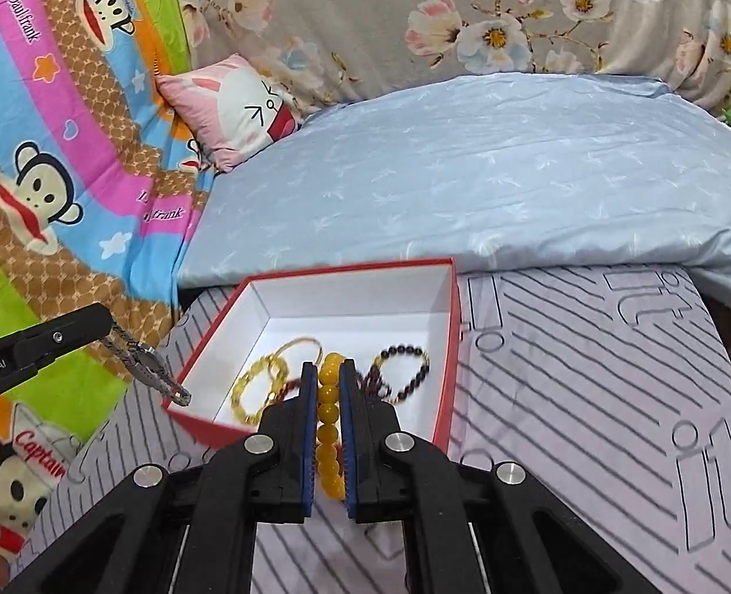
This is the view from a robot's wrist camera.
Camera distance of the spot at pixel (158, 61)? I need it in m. ~0.696 m
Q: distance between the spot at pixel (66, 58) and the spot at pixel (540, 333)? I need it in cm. ~92.6 cm
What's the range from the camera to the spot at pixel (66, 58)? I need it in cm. ~41.0 cm
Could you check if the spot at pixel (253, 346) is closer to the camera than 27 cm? no
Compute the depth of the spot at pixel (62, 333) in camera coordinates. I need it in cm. ~12.3 cm
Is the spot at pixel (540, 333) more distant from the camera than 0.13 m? yes
